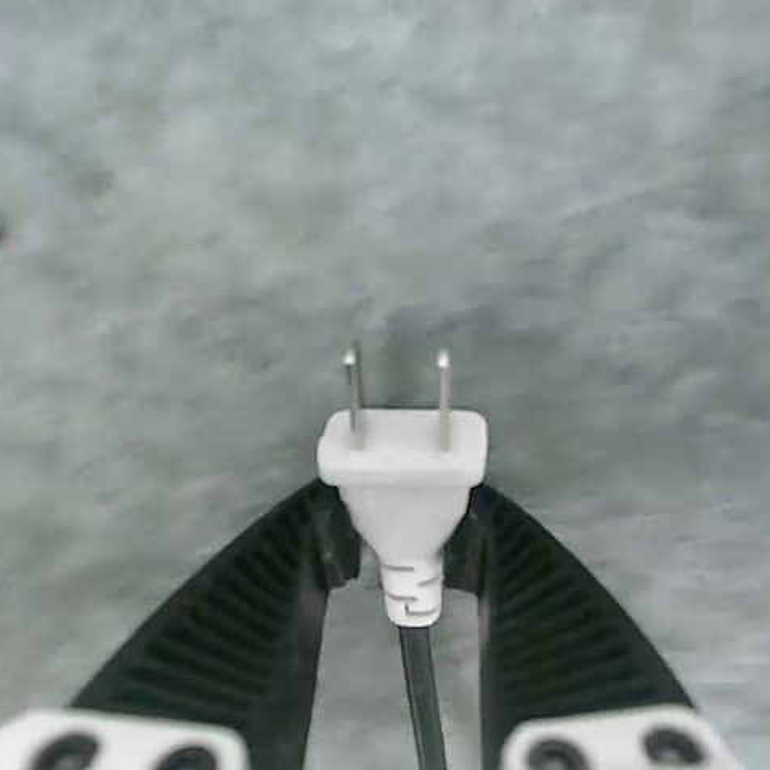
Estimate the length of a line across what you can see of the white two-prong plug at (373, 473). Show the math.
Physical size ≈ 2.3 cm
Endpoints: (317, 456), (467, 503)
Size in the image = √((467 - 317)² + (503 - 456)²) = 157 px
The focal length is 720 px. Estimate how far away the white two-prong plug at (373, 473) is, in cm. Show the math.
Distance from the camera = focal length · physical size / size in the image = 720 · 2.3 / 157 = 10.5 cm
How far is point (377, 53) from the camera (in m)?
0.089
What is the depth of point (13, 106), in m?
0.092
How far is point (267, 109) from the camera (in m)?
0.092
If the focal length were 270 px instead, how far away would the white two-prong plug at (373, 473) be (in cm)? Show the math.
Distance from the camera = focal length · physical size / size in the image = 270 · 2.3 / 157 = 4.0 cm
